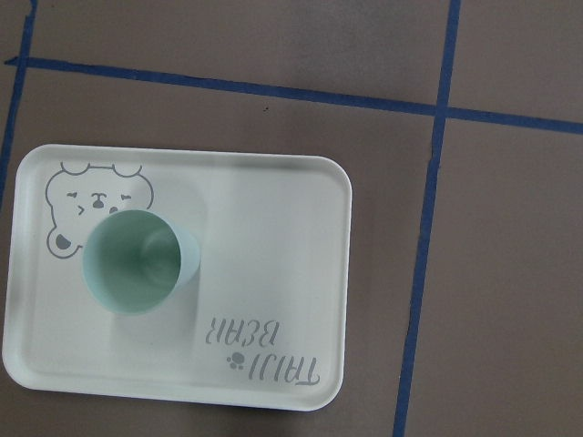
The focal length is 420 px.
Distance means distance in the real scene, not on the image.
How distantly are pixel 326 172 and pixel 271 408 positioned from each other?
21.6 centimetres

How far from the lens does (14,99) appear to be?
405 mm

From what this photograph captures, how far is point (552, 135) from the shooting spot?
0.38 meters

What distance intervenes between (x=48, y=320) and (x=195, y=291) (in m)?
0.14

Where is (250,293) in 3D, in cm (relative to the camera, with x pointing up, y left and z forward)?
(-7.0, 3.9, 38.4)

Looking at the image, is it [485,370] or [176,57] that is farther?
[176,57]

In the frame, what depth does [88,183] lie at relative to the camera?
39.5 cm

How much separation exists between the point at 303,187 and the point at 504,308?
0.21 meters

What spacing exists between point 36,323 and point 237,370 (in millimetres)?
192

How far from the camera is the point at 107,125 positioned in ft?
1.31

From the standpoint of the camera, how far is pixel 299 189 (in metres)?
0.39

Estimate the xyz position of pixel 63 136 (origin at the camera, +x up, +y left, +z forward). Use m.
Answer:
(0.077, 0.218, 0.401)

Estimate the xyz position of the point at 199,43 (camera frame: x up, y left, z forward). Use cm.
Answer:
(16.5, 8.8, 40.0)

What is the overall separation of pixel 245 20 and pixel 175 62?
77 mm

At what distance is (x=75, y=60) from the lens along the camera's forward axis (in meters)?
0.40

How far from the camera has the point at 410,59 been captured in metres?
0.39

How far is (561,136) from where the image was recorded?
38.1 cm

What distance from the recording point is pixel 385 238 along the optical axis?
0.38m

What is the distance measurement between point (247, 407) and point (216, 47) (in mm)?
334
